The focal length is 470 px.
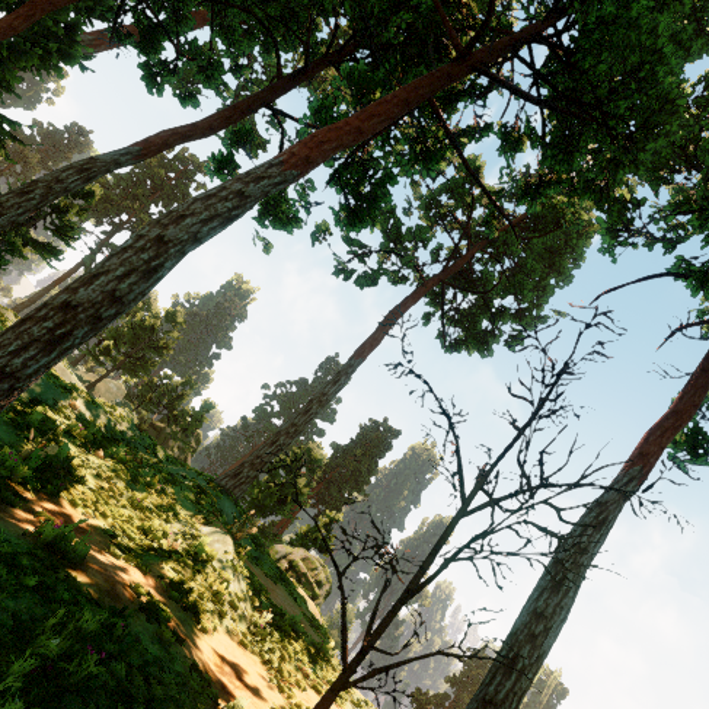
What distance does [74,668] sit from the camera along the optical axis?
4.21 meters

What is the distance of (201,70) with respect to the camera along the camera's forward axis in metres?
19.5

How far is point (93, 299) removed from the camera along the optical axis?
7640 mm

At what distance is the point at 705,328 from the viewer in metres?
17.7

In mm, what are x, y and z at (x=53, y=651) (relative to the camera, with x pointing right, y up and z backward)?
(-2577, -2586, -4047)

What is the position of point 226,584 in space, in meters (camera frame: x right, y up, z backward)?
(-2.63, -4.85, -9.58)

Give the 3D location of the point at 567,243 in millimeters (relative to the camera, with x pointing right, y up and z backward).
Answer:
(11389, 5743, -24417)

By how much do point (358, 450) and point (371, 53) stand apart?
136 ft

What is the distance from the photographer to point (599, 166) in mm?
15673

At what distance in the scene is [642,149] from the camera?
11.3 m

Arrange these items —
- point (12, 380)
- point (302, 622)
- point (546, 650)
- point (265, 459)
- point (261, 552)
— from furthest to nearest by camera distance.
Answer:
point (265, 459) > point (261, 552) > point (302, 622) > point (546, 650) > point (12, 380)

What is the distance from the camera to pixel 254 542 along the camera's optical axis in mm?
16507

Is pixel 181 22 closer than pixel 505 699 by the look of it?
No

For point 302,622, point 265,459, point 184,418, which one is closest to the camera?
point 302,622

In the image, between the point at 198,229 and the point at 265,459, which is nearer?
the point at 198,229

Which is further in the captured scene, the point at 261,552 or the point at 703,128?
the point at 261,552

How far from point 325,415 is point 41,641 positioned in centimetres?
6852

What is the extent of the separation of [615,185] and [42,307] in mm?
15083

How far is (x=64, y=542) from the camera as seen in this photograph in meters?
6.50

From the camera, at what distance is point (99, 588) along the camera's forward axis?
609cm

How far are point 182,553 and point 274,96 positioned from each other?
16625 mm

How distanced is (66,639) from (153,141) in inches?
634

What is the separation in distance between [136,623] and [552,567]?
760 centimetres
